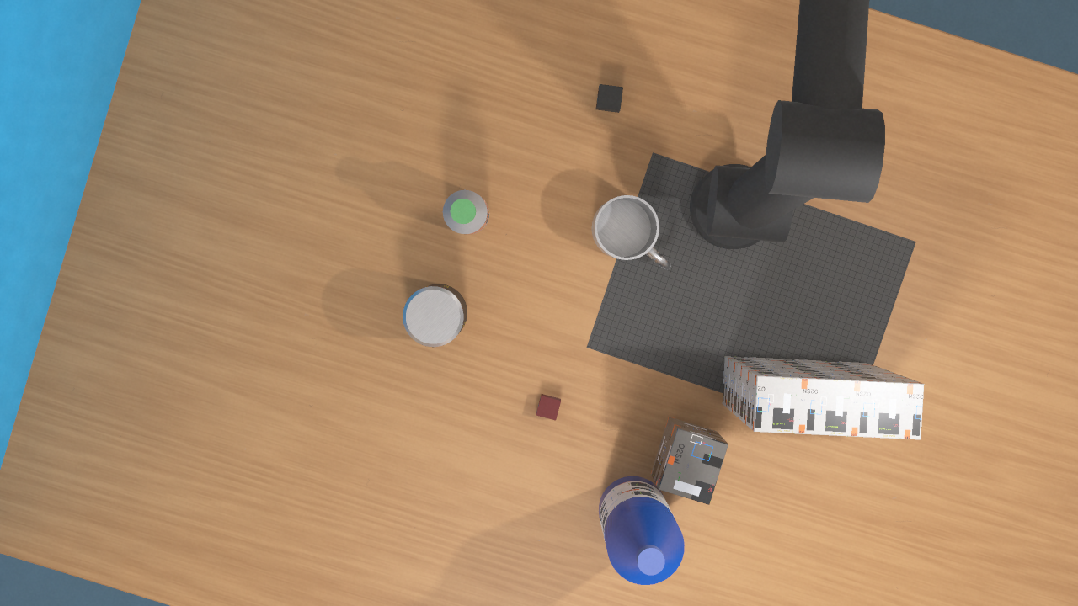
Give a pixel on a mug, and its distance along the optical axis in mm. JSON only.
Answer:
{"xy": [627, 230], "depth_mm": 1899}

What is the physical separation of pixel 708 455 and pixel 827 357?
0.767 feet

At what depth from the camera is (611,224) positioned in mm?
1899

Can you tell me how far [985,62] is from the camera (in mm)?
1895

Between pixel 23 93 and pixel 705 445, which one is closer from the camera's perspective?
pixel 23 93

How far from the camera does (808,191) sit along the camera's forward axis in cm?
129.3

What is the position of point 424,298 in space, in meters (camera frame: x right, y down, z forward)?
(-0.139, -0.006, 1.797)

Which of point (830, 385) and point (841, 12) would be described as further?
point (830, 385)

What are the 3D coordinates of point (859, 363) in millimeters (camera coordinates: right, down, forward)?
(410, 77, 1899)

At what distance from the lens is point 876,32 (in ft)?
6.21

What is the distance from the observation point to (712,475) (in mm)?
1794

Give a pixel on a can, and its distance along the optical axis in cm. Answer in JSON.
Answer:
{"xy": [434, 315], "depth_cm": 179.7}

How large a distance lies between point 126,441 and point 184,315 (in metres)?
0.18

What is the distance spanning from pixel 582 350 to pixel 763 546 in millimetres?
346

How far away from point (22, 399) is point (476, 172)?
25.74 inches

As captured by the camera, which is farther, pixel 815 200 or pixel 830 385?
pixel 815 200

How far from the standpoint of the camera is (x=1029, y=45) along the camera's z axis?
2548mm

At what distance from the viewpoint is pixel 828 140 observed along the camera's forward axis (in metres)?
1.27

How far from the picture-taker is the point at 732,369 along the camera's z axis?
183.3cm
